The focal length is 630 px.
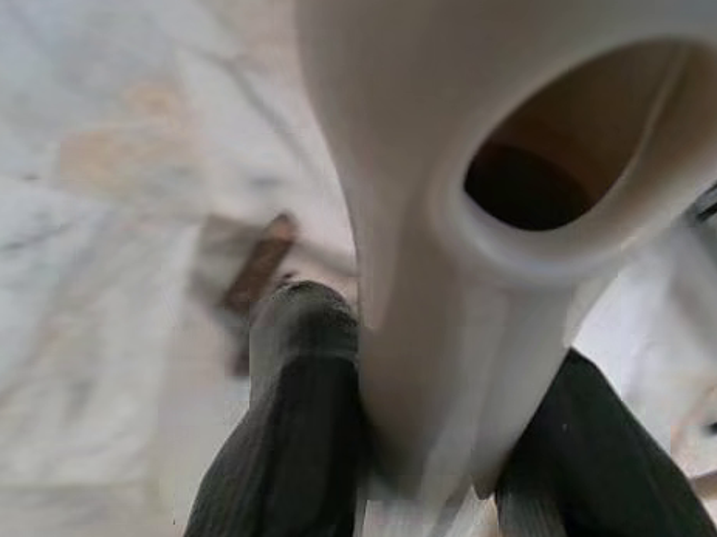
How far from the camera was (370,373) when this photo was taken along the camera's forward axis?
0.067 meters

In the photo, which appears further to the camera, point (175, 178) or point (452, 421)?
point (175, 178)

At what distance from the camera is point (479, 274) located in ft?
0.177

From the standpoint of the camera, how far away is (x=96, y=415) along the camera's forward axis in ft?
2.523

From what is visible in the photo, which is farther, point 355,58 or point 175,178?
point 175,178

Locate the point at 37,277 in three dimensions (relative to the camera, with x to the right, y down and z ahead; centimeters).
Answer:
(-41.0, 1.2, 81.8)

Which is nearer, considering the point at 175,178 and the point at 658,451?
the point at 658,451

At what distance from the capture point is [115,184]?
90.1cm

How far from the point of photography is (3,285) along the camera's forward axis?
0.805 metres

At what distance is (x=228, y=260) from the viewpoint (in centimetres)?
90.7

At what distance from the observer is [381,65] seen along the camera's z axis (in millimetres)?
53

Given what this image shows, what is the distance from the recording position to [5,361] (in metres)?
0.770

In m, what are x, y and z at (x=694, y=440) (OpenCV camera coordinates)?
(0.597, 0.305, 1.088)

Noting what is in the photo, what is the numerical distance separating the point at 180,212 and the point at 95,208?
112 mm

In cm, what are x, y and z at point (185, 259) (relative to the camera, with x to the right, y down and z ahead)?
(-24.1, -1.3, 88.7)

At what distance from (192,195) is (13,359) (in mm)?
325

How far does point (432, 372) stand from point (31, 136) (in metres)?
0.965

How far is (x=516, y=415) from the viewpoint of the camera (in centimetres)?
6.6

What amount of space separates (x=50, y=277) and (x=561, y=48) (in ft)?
2.872

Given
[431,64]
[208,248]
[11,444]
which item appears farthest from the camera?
[208,248]

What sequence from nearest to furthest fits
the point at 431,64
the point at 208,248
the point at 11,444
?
1. the point at 431,64
2. the point at 11,444
3. the point at 208,248

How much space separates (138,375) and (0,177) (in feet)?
1.068

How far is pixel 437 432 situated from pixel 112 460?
77.6cm
